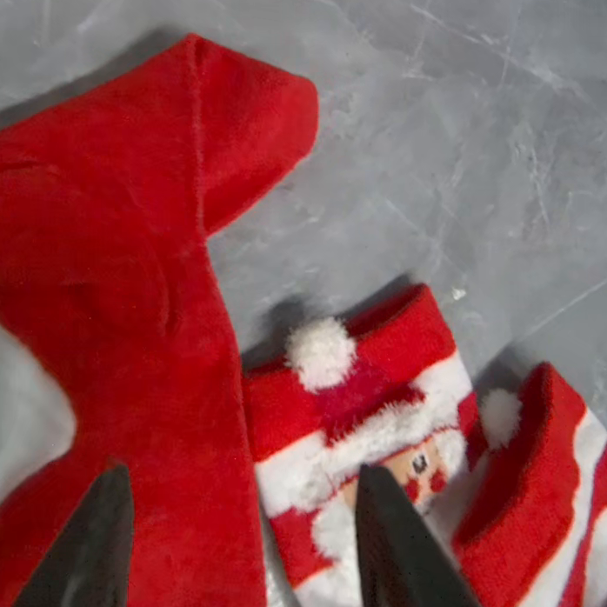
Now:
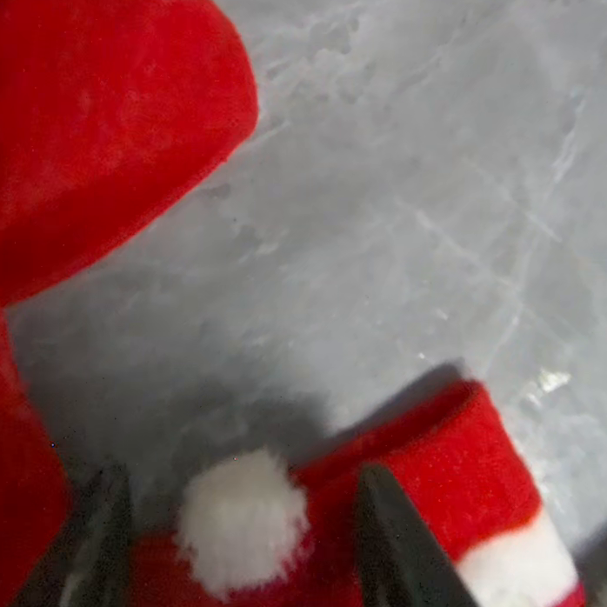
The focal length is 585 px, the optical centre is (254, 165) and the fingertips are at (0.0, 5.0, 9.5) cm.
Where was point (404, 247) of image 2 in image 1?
[383, 220]
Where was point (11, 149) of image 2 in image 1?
[204, 154]
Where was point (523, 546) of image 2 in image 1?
[448, 368]
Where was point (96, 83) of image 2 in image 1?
[255, 120]
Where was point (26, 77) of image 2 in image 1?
[211, 116]
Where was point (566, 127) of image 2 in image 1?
[457, 158]
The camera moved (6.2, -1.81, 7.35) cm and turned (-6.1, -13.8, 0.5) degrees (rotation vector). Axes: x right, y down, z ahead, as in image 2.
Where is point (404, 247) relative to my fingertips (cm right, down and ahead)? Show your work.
Match in image 1: (383, 220)
Lens distortion: small
Corrected for the turn = (383, 220) rotated by (6.1, 13.8, -0.5) degrees = (542, 157)
Disparity in x = 542 - 404 = 138 px
Pixels from centre = 542 - 254 = 288 px
Depth = (focal length · move right - pixels from centre · move ahead) / disparity = (585 · 6.2 - 288 · 7.35) / 138 = (3627 - 2116.8) / 138 = 1510.2 / 138 = 10.9 cm
Right of the camera = (x - centre x) · depth / focal length = (404 - 254) · 10.9 / 585 = 2.8 cm
Down from the camera = (y - centre y) · depth / focal length = (247 - 165) · 10.9 / 585 = 1.5 cm
Offset = (right, down, depth) - fingertips = (2.8, 1.5, 10.9) - (0.0, 5.0, 9.5) = (2.8, -3.5, 1.4) cm
Would the fingertips close on that exact spot? no
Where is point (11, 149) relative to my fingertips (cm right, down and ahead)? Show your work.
Match in image 1: (204, 154)
Lens distortion: small
Corrected for the turn = (204, 154) rotated by (6.1, 13.8, -0.5) degrees = (346, 90)
Disparity in x = 346 - 11 = 335 px
Pixels from centre = 346 - 254 = 92 px
Depth = (focal length · move right - pixels from centre · move ahead) / disparity = (585 · 6.2 - 92 · 7.35) / 335 = (3627 - 676.2) / 335 = 2950.8 / 335 = 8.8 cm
Right of the camera = (x - centre x) · depth / focal length = (11 - 254) · 8.8 / 585 = -3.7 cm
Down from the camera = (y - centre y) · depth / focal length = (149 - 165) · 8.8 / 585 = -0.2 cm
Offset = (right, down, depth) - fingertips = (-3.7, -0.2, 8.8) - (0.0, 5.0, 9.5) = (-3.7, -5.2, -0.7) cm
Would the fingertips close on that exact spot? no
